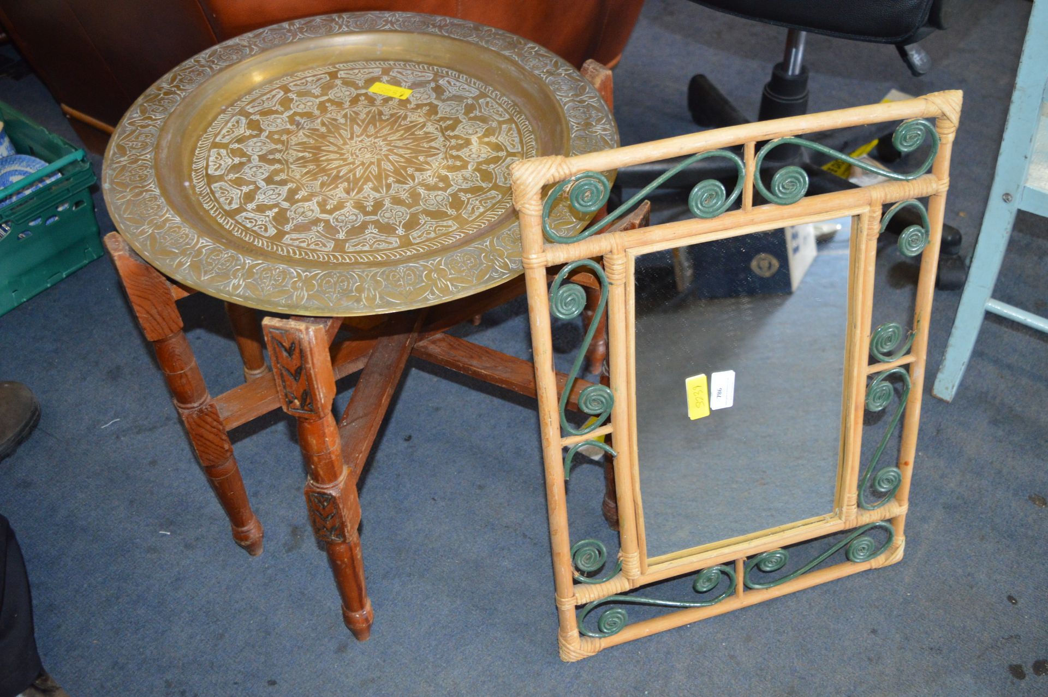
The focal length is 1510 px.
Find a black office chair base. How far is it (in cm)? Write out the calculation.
Location: (821, 179)
Opposite edges: (689, 110), (959, 233)
Apparent size = sqrt((959 - 689)**2 + (233 - 110)**2) = 297 px
True size ~ 53.6 cm
Depth = focal length * true size / apparent size = 1510 * 53.6 / 297 = 272.5 cm
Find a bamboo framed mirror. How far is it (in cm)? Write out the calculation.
Location: (731, 372)
Opposite edges: (626, 641), (827, 112)
Apparent size = sqrt((827 - 626)**2 + (641 - 112)**2) = 566 px
True size ~ 74.1 cm
Depth = focal length * true size / apparent size = 1510 * 74.1 / 566 = 197.7 cm
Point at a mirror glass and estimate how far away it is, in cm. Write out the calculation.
Location: (741, 381)
Opposite edges: (707, 542), (769, 231)
Apparent size = sqrt((769 - 707)**2 + (542 - 231)**2) = 317 px
True size ~ 41.6 cm
Depth = focal length * true size / apparent size = 1510 * 41.6 / 317 = 198.2 cm
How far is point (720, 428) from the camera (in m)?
2.021
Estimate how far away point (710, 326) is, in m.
1.927
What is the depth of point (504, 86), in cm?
215.1
